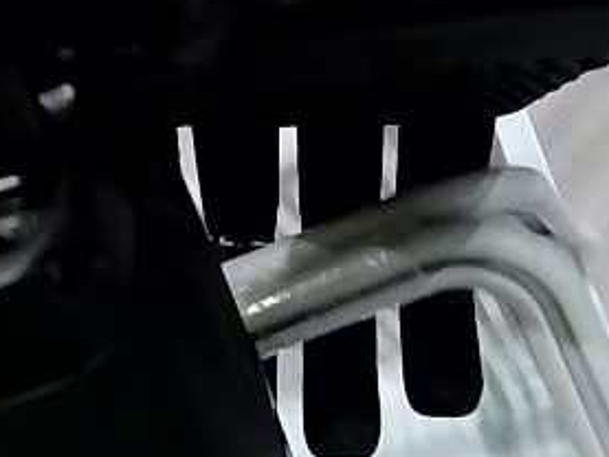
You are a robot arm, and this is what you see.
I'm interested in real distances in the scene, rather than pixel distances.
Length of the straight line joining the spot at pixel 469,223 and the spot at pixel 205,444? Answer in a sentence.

The spot at pixel 469,223 and the spot at pixel 205,444 are 5.1 centimetres apart.

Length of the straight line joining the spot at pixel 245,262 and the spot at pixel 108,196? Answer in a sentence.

The spot at pixel 245,262 and the spot at pixel 108,196 are 4.0 centimetres apart.

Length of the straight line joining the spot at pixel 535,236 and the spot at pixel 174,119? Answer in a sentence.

The spot at pixel 535,236 and the spot at pixel 174,119 are 5.9 centimetres apart.

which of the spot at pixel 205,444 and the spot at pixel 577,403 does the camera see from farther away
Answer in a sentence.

Of the two, the spot at pixel 205,444 and the spot at pixel 577,403, the farther is the spot at pixel 577,403.

